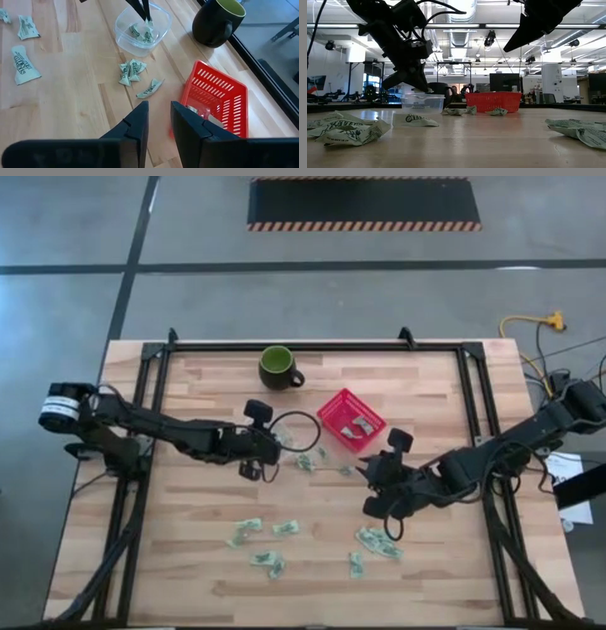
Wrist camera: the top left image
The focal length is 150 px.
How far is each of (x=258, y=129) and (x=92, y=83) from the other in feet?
1.128

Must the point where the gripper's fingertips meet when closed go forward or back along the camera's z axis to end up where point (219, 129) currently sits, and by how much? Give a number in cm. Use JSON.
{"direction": "back", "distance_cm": 4.1}

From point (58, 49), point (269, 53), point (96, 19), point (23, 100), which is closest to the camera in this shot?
point (23, 100)

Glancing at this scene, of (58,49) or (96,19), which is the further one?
(96,19)

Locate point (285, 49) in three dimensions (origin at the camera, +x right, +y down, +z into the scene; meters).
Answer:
(2.186, -0.530, 2.404)

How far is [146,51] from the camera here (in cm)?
33.5

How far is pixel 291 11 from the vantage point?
3.319 meters

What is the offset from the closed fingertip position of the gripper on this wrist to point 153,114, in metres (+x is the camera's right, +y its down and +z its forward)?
(-0.003, 0.036, 0.156)

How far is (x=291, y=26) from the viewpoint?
2.358m

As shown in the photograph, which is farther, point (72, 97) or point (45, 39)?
point (45, 39)

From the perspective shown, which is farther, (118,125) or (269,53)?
(269,53)

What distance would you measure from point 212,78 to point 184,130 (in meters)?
0.242

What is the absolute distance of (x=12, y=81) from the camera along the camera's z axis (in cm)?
22.6

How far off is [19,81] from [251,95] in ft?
1.528

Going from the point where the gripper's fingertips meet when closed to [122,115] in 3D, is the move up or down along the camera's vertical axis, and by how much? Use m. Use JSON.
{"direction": "down", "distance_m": 0.035}

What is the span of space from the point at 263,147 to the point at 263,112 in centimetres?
39.3

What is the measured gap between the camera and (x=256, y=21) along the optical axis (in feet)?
8.755

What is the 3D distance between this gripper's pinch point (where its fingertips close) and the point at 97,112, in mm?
162

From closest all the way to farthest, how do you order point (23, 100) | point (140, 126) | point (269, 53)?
point (140, 126)
point (23, 100)
point (269, 53)

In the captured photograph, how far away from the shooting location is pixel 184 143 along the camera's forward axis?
0.084 meters

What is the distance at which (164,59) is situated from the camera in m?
0.343

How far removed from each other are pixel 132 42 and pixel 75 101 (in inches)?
5.71

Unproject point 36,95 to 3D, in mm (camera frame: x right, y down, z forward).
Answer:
(-167, 19, 225)

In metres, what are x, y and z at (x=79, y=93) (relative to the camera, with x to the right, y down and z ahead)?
(-0.111, 0.018, 0.246)

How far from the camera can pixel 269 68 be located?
2013mm

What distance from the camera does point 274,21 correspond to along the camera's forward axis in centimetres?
286.5

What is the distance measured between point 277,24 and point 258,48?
121.5 centimetres
